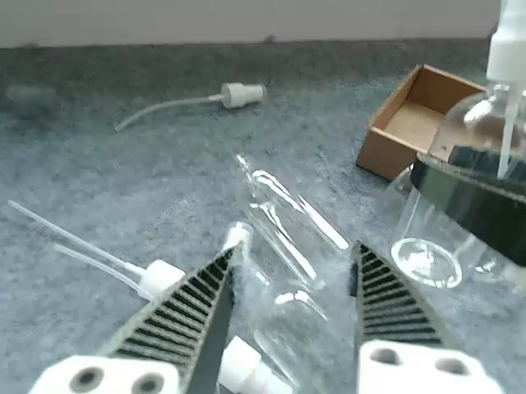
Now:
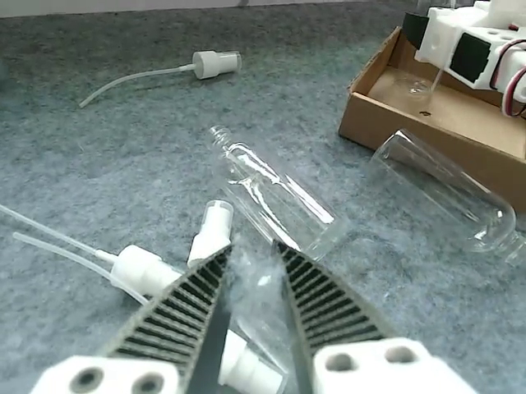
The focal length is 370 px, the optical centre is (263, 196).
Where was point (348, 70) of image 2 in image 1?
[366, 103]
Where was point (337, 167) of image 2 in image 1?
[353, 195]
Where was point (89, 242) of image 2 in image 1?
[118, 255]
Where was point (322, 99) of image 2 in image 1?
[341, 130]
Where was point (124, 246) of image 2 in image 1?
[151, 260]
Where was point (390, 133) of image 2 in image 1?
[405, 165]
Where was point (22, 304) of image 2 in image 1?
[55, 309]
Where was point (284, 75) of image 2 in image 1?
[306, 107]
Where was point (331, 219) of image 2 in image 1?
[346, 244]
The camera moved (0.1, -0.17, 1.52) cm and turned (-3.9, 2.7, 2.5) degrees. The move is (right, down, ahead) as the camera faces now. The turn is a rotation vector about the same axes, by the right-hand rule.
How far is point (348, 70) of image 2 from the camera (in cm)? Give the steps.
In image 1: (366, 103)
Lens distortion: small
Corrected for the turn = (366, 103) rotated by (3.9, -2.7, -2.5) degrees = (345, 73)
Shift in x = 345 - 348 = -3 px, too small to triangulate
Depth by eye ≈ 38.5 cm
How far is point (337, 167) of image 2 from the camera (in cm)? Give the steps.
In image 1: (353, 195)
Lens distortion: small
Corrected for the turn = (353, 195) rotated by (3.9, -2.7, -2.5) degrees = (334, 166)
Shift in x = 334 - 337 = -3 px, too small to triangulate
Depth by eye ≈ 28.7 cm
